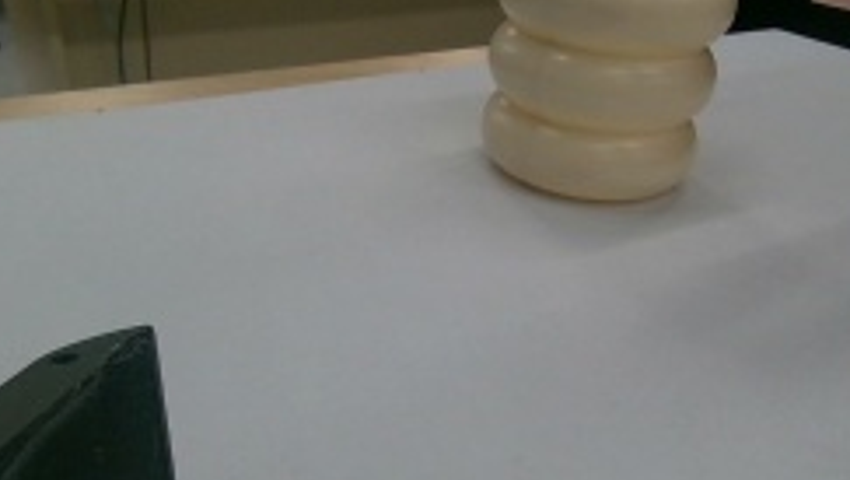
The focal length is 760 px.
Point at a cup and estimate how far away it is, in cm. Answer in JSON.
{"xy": [610, 68], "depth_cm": 30.7}
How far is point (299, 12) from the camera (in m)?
1.534
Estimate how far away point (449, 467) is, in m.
0.198
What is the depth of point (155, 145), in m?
0.356
